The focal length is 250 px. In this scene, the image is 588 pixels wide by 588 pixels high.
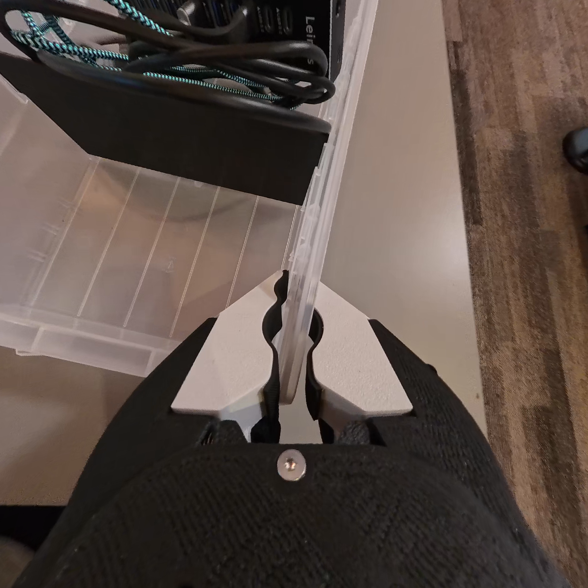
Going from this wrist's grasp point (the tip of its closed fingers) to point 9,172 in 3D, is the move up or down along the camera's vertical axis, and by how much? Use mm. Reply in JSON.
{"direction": "up", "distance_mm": 87}

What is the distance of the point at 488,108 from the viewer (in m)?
1.176

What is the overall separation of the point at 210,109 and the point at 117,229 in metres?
0.135

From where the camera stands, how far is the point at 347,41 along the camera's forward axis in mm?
168

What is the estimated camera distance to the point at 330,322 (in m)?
0.094

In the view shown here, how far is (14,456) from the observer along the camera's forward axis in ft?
0.538

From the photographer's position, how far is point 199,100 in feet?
0.388

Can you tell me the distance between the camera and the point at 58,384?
0.573ft

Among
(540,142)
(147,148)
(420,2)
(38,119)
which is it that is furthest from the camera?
(540,142)

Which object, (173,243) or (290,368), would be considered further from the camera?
(173,243)

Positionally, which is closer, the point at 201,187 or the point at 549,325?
the point at 201,187

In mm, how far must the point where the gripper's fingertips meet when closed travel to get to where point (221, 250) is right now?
80

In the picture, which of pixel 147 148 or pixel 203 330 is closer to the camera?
pixel 203 330

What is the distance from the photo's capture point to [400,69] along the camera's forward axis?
0.256m

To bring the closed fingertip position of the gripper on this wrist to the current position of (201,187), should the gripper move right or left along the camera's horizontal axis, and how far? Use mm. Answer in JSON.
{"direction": "left", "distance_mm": 79}

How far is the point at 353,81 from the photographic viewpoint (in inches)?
5.19

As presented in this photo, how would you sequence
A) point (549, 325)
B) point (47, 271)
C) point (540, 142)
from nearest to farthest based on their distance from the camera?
point (47, 271) → point (549, 325) → point (540, 142)

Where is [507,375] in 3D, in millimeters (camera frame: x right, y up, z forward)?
(802, -307, 925)

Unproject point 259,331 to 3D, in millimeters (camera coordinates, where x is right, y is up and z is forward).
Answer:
(-13, -14, 90)

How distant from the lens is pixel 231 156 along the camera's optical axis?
15.8 centimetres

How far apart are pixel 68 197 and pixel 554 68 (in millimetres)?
2137

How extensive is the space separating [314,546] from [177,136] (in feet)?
0.620

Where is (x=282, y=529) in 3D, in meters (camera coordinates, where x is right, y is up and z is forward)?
(-0.002, -0.040, 0.042)

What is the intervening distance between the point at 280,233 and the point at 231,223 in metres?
0.043

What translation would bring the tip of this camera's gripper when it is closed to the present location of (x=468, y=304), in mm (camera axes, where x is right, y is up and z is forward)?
(148, -22, 56)

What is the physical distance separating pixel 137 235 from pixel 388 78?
11.28 inches

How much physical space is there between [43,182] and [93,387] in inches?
6.91
